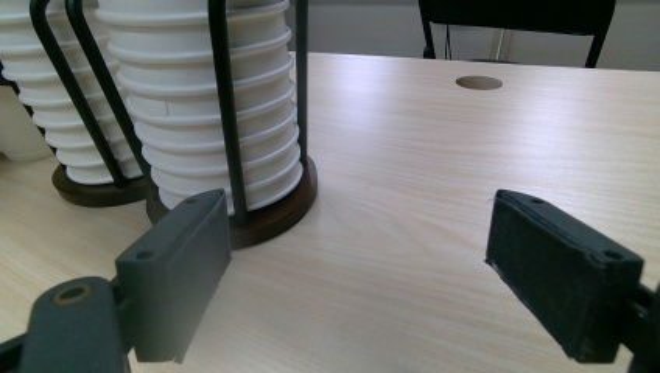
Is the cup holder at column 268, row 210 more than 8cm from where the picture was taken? yes
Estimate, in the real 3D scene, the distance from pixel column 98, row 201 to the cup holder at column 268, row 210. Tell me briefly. Close to 12.2cm.
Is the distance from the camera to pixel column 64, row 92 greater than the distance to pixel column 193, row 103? yes
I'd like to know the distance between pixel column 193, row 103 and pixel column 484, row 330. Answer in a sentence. I'd say 15.6cm.
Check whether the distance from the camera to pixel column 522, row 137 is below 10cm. no
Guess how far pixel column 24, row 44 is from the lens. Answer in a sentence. That's 17.5cm.
